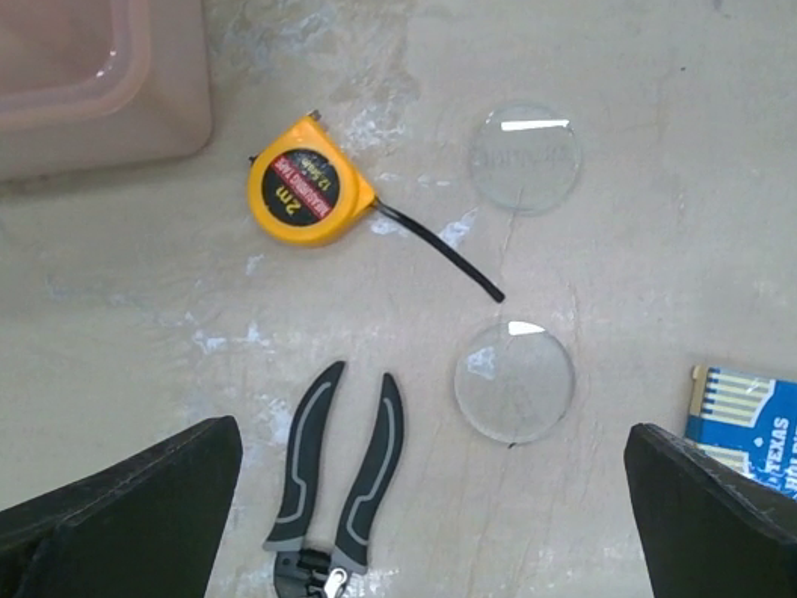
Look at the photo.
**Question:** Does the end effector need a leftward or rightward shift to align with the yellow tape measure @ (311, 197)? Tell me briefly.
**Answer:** Left, no doubt.

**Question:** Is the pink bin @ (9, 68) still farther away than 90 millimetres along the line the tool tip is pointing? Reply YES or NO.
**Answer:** YES

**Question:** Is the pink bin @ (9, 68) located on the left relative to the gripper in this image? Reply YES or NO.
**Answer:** YES

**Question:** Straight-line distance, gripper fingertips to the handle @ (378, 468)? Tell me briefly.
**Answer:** Around 201 millimetres, I'd say.

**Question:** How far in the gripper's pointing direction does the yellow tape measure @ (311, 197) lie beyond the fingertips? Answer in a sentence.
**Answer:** That'd be 189 millimetres.

